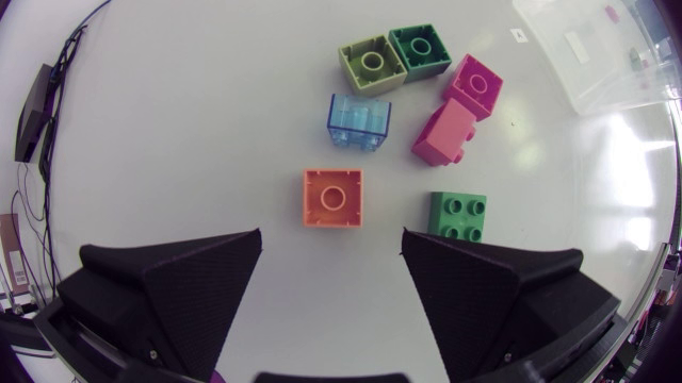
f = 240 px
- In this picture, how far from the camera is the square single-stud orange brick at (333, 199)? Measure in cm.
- Looks like 13.0 centimetres.
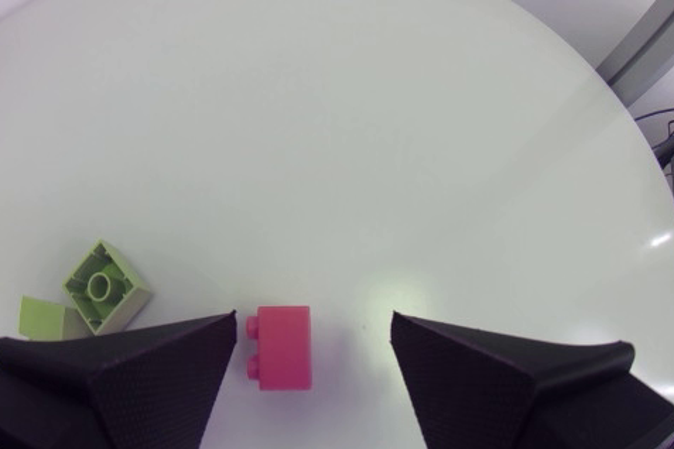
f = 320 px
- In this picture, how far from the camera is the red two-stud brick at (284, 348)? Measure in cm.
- Looks like 10.9 centimetres.
